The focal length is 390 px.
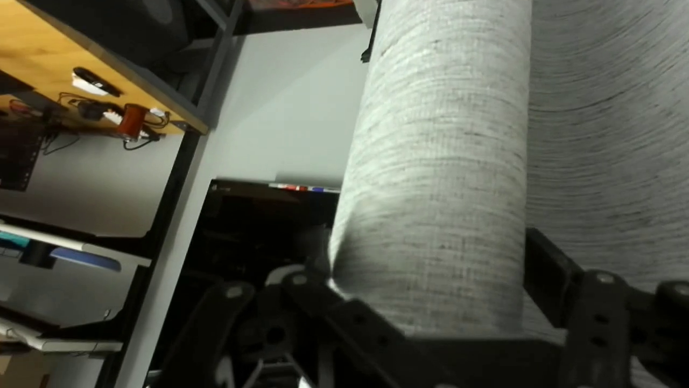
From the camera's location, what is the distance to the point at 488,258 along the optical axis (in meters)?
0.131

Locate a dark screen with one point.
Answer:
[242, 236]

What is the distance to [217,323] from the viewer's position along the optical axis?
0.322 ft

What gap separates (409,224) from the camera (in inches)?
5.27

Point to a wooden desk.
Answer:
(49,49)

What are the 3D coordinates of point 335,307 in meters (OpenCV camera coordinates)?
(-0.003, 0.028, 0.098)

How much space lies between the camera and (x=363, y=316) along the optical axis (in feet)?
0.310

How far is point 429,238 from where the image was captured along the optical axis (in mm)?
130

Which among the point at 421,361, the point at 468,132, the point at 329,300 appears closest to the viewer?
the point at 421,361

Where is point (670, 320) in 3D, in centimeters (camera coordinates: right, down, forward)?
(9.0, 3.5, 10.9)

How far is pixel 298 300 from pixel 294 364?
0.022m

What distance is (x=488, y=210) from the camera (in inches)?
5.39

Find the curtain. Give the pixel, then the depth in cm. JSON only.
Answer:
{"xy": [441, 130], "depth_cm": 14.7}

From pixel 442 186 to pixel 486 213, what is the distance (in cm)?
1.7

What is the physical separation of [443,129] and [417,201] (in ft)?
0.101

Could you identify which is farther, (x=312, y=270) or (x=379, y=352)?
(x=312, y=270)

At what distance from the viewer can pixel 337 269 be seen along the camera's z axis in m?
0.144

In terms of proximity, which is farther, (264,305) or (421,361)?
(264,305)

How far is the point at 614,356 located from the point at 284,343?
8.2 cm

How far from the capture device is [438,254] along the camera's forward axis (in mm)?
128
